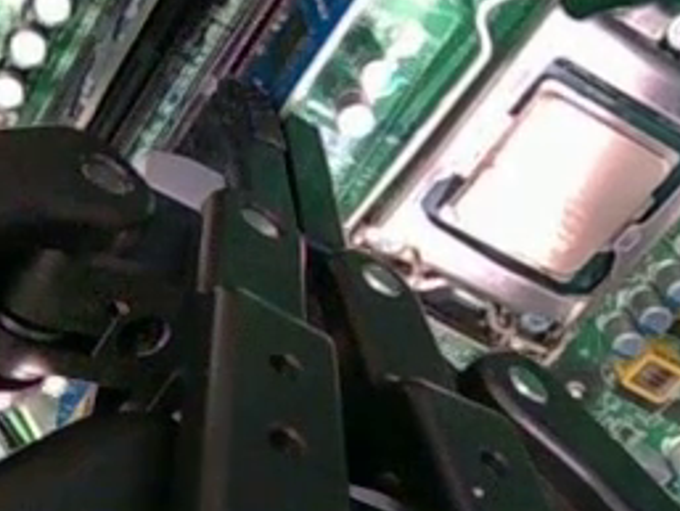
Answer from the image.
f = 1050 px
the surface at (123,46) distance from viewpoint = 0.16 m
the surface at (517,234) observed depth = 0.20 m
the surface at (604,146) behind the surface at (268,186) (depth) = 0.05 m
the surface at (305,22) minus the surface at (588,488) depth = 0.06 m
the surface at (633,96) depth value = 0.19 m
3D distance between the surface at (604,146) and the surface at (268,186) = 0.08 m
